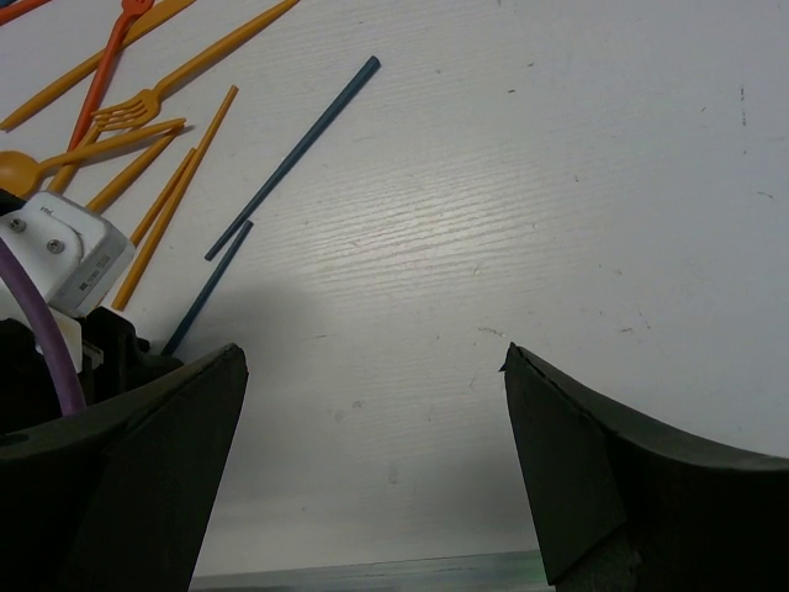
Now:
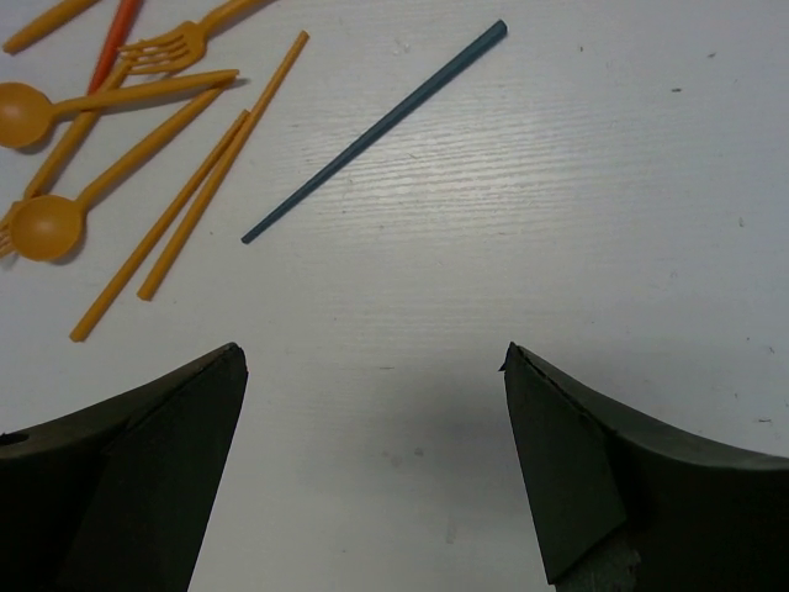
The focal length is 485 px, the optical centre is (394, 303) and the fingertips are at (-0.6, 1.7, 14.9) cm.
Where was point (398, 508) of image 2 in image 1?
[345, 458]
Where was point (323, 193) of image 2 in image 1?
[267, 205]
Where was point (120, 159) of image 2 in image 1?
[94, 198]
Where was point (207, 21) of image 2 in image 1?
[159, 87]
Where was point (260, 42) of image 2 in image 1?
[201, 98]
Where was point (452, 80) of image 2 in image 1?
[347, 106]
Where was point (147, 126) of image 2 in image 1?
[116, 170]
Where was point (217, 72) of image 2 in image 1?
[168, 121]
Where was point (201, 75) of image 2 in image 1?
[156, 126]
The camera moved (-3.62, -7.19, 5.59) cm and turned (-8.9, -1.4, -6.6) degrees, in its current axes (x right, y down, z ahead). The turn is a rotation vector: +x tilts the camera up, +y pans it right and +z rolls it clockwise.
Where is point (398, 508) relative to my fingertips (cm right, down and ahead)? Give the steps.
Match in image 1: (345, 458)
Lens distortion: small
Corrected for the turn = (345, 458) rotated by (8.9, 1.4, 6.6) degrees = (346, 373)
Disparity in y = 373 − 508 = -135 px
Pixels from centre = 373 − 303 = 70 px
Depth = (focal length × move down − pixels from centre × move ahead) ÷ disparity = (485 × (-7.19) − 70 × 5.59) ÷ (-135) = (-3487.15 − 391.3) ÷ (-135) = -3878.45 ÷ (-135) = 28.7 cm
Right of the camera = (x − centre x) × depth ÷ focal length = (398 − 394) × 28.7 ÷ 485 = 0.2 cm
Down from the camera = (y − centre y) × depth ÷ focal length = (508 − 303) × 28.7 ÷ 485 = 12.1 cm
From the fingertips = (right, down, depth) − fingertips = (0.2, 12.1, 28.7) − (-0.6, 1.7, 14.9) = (0.8, 10.4, 13.8) cm
Would the fingertips close on that exact spot? no
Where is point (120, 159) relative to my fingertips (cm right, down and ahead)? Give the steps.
Match in image 1: (94, 198)
Lens distortion: small
Corrected for the turn = (94, 198) rotated by (8.9, 1.4, 6.6) degrees = (114, 83)
Disparity in y = 83 − 159 = -76 px
Pixels from centre = 83 − 303 = -220 px
Depth = (focal length × move down − pixels from centre × move ahead) ÷ disparity = (485 × (-7.19) − (-220) × 5.59) ÷ (-76) = (-3487.15 − (-1229.8)) ÷ (-76) = -2257.35 ÷ (-76) = 29.7 cm
Right of the camera ≈ -17.1 cm
Down from the camera ≈ -8.9 cm
From the fingertips = (right, down, depth) − fingertips = (-17.1, -8.9, 29.7) − (-0.6, 1.7, 14.9) = (-16.5, -10.6, 14.8) cm
Would the fingertips close on that exact spot? no
